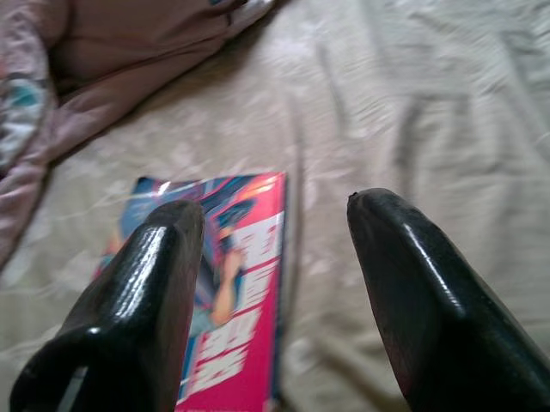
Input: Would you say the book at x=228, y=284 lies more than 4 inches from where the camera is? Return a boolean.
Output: True
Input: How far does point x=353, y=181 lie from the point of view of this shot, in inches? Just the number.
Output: 12.2
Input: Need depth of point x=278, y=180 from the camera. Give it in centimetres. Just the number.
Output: 30.7
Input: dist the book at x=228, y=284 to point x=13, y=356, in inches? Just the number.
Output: 6.3
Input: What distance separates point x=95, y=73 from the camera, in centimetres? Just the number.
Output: 44.2
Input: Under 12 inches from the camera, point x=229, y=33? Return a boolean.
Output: False
